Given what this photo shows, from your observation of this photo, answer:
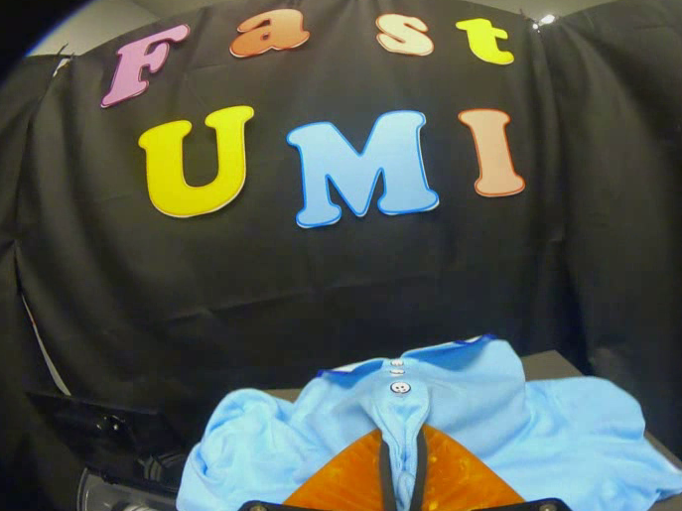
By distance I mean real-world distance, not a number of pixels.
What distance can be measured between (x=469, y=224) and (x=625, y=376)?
2.425ft

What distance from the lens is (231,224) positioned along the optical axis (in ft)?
2.649

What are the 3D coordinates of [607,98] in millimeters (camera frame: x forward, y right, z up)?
(628, 750, 604)

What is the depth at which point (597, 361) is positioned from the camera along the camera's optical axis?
2.416 feet

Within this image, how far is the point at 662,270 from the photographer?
540 mm

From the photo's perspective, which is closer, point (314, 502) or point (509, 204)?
point (314, 502)

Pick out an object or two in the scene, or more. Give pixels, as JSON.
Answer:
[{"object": "dark table", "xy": [551, 363]}, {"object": "light blue polo shirt", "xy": [463, 418]}]

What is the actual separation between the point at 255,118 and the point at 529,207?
0.833 meters

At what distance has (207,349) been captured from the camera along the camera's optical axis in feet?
2.663

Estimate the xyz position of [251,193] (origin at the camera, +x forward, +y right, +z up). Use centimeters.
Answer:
(80.6, -23.4, 18.3)

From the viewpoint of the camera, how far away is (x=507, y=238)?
2.793ft

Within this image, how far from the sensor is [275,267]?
0.828m

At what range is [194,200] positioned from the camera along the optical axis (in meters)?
0.786

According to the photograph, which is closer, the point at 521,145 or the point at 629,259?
the point at 629,259

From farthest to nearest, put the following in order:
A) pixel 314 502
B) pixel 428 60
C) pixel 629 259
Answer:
pixel 428 60 → pixel 629 259 → pixel 314 502

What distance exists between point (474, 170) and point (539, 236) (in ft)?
1.044

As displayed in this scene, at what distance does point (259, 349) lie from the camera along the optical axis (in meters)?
0.835

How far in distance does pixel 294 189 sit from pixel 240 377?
23.57 inches
